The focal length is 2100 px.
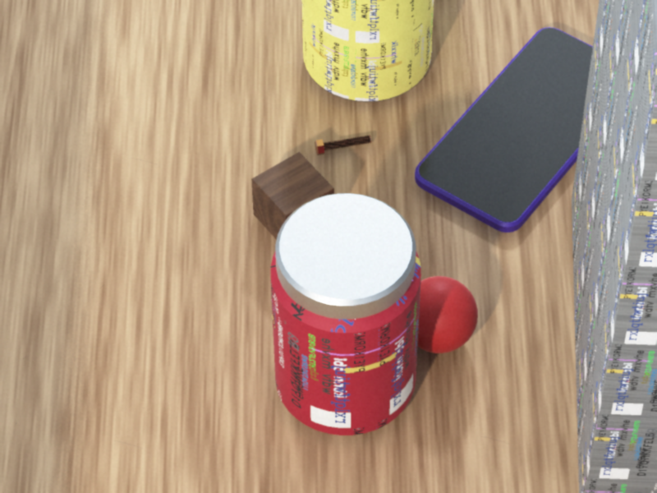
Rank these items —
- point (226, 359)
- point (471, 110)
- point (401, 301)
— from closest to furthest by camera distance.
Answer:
point (401, 301) < point (226, 359) < point (471, 110)

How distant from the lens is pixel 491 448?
1062mm

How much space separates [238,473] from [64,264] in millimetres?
163

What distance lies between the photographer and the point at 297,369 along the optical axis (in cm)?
102.8

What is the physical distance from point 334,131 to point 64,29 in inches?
6.98

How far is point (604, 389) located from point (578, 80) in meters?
0.30

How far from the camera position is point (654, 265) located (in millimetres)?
866

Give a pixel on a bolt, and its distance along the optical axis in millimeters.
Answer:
(340, 144), 1177 millimeters

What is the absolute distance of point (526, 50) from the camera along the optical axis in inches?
47.80

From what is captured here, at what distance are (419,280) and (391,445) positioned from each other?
0.338ft

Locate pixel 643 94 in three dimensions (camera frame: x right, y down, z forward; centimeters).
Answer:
(12.4, -6.0, 82.5)

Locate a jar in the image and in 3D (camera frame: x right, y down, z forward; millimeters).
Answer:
(345, 313), at (8, 31, 980)

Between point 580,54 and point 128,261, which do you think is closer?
point 128,261

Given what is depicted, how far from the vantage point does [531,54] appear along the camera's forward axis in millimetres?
1212

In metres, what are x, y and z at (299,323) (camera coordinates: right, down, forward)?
(-0.014, 0.036, 0.995)

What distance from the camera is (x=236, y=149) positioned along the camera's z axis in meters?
1.18

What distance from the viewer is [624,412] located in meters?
0.95

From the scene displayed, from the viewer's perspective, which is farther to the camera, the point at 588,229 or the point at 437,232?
the point at 437,232

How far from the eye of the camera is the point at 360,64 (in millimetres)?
1172
